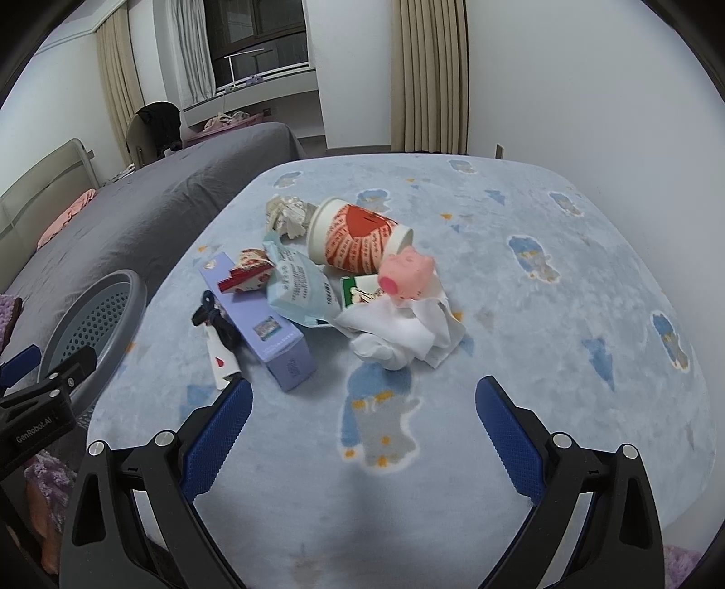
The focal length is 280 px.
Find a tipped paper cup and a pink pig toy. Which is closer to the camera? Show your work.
Tipped paper cup: at (358, 243), depth ≈ 23.2 cm
Pink pig toy: at (408, 270), depth ≈ 18.9 cm
Comparison: 18.9 < 23.2
Closer to the camera: pink pig toy
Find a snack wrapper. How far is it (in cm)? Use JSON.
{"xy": [247, 270], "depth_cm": 18.6}
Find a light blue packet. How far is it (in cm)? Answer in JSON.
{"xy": [302, 288], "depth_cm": 19.9}
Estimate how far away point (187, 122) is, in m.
1.843
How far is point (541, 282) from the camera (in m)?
0.248
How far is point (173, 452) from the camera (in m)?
0.059
